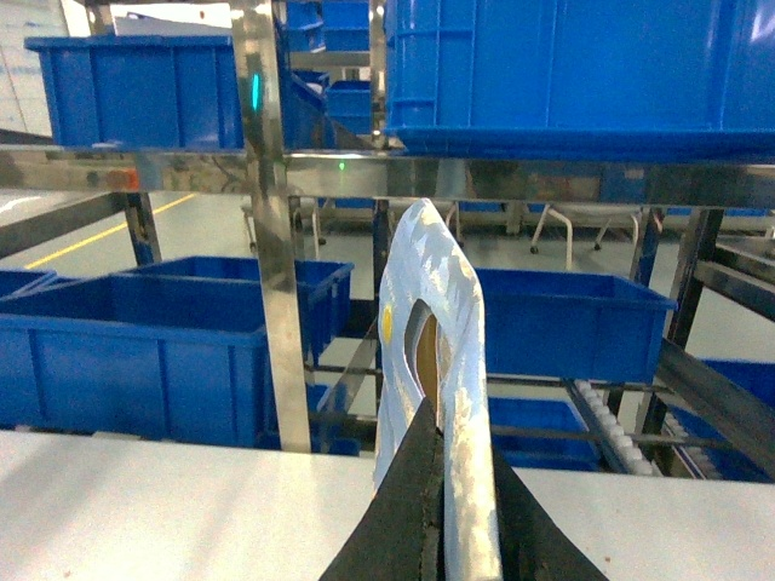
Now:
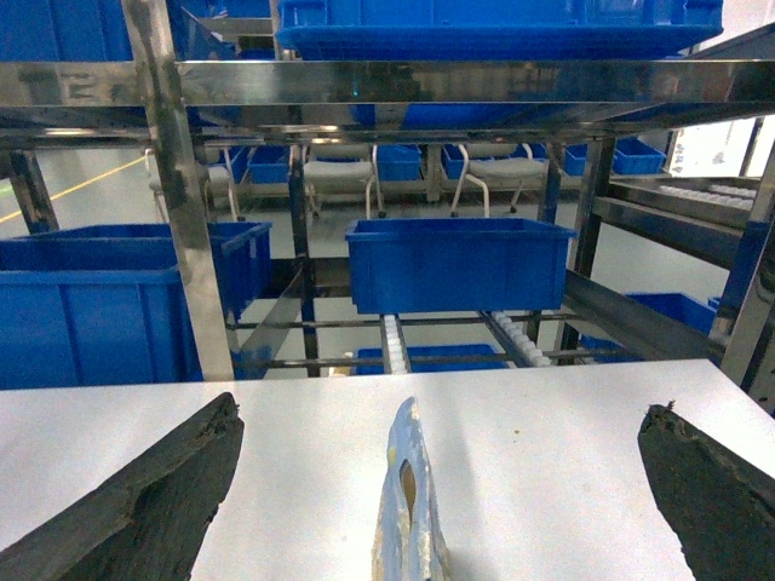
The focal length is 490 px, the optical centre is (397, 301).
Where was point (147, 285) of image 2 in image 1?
[236, 347]
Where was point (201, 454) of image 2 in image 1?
on the gripper
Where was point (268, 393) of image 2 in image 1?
[341, 473]
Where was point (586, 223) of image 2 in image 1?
[687, 283]
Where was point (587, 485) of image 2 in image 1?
out of view
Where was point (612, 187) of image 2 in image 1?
[717, 250]
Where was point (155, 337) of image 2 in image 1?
[239, 396]
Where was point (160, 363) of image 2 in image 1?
[241, 421]
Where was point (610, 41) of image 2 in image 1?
[748, 143]
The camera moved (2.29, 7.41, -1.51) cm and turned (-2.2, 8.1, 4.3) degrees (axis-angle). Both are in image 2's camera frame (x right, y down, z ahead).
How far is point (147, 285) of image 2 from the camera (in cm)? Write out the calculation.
In image 1: (236, 347)
Lens distortion: small
Without the rotation = (236, 347) rotated by (2.2, -8.1, -4.3) degrees = (159, 345)
Shift in y = 345 − 285 = 60 px
Pixels from centre = 345 − 301 = 44 px
Depth = (focal length × move down − pixels from centre × move ahead) ÷ shift = (490 × 7.41 − 44 × (-1.51)) ÷ 60 = (3630.9 − (-66.44)) ÷ 60 = 3697.34 ÷ 60 = 61.6 cm
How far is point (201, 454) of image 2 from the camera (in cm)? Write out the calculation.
In image 1: it moves with the camera, so can't triangulate
Estimated depth ≈ 8.2 cm
